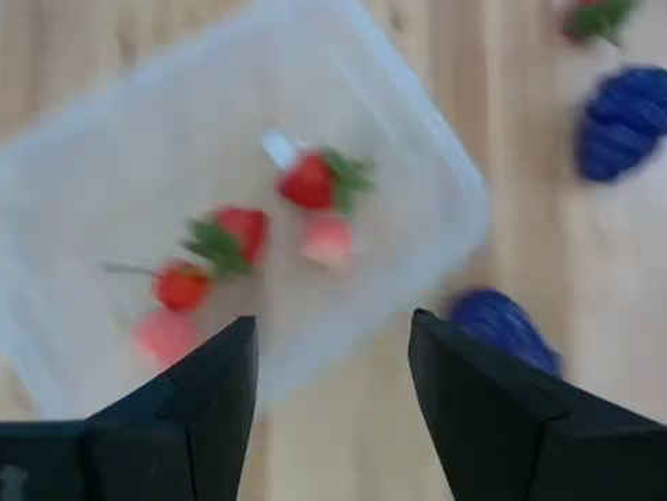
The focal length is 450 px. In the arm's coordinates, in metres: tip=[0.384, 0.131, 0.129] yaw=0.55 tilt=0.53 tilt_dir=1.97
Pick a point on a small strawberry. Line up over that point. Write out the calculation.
Small strawberry: at (327, 248)
Where the gripper would land: (287, 335)
Gap right in the image ≈ 0.017 m
Gap up in the image ≈ 0.041 m
Image right, in the arm's axes = (cos(yaw), sin(yaw)) = (cos(0.55), sin(0.55)) = (0.853, 0.523)
Image up, in the arm's axes = (-sin(yaw), cos(yaw)) = (-0.523, 0.853)
Move = gap right × image right + gap up × image up = 0.017 × (0.853, 0.523) + 0.041 × (-0.523, 0.853) = (-0.007, 0.044) m
Target = tip + move = (0.384, 0.131) + (-0.007, 0.044) = (0.377, 0.175) m
Distance to move = √((-0.007)² + 0.044²) = 0.045 m
Lined up before moving (within 0.02 m)? 0.045 ≥ 0.02, so no
